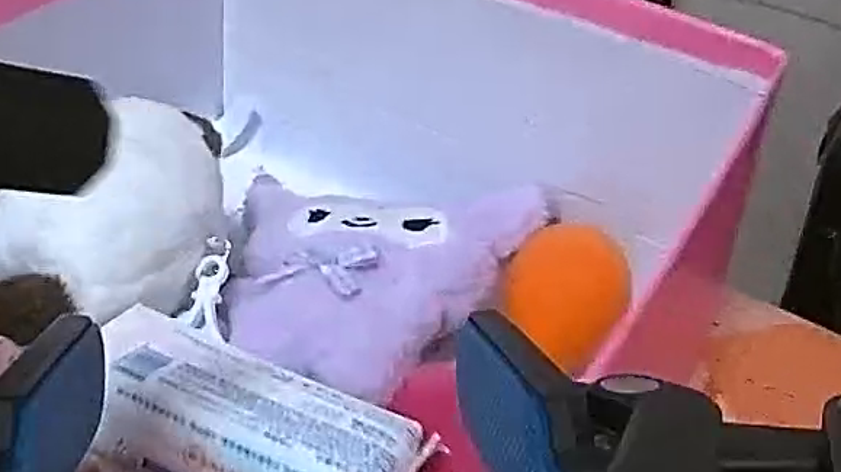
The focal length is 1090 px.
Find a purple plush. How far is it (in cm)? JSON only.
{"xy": [337, 292], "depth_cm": 28.6}
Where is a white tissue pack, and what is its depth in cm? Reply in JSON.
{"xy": [313, 469], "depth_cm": 21.5}
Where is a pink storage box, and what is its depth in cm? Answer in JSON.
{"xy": [394, 63], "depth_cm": 35.8}
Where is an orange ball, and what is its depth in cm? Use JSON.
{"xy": [564, 279], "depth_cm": 31.1}
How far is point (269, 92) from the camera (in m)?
0.402
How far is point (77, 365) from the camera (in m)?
0.126
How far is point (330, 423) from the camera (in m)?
0.231
